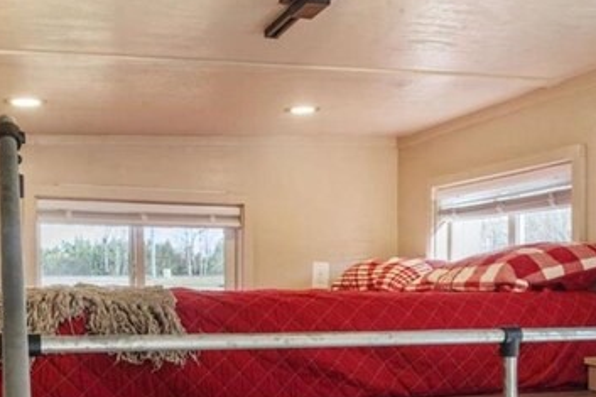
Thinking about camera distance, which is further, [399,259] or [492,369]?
[399,259]

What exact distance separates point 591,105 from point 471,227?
1034mm

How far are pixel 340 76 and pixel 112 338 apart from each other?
5.86 feet

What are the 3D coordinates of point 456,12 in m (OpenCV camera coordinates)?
(0.47, -0.54, 2.15)

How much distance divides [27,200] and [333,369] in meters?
2.29

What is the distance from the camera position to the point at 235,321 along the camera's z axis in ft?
6.41

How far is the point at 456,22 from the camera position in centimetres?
224

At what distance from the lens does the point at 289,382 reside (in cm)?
200

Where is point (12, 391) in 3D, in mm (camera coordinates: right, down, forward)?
(-398, 269, 1024)

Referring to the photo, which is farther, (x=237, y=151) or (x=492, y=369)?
(x=237, y=151)

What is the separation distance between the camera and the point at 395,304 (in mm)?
2229

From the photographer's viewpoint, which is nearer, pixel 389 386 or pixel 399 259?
pixel 389 386

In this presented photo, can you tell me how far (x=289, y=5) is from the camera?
206 cm

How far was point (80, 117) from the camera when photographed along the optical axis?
3.41 metres

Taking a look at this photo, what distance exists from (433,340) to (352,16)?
1.03 meters

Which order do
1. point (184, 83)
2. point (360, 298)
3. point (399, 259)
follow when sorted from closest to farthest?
point (360, 298) → point (184, 83) → point (399, 259)

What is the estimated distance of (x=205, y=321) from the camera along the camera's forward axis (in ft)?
6.32

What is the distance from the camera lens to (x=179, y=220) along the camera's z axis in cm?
400

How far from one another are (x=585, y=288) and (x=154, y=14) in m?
1.76

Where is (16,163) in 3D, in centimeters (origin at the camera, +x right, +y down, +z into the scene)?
(-41, -5, 107)

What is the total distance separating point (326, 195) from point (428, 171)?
1.95 ft

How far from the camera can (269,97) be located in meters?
3.17

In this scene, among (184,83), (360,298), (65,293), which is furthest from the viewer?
(184,83)
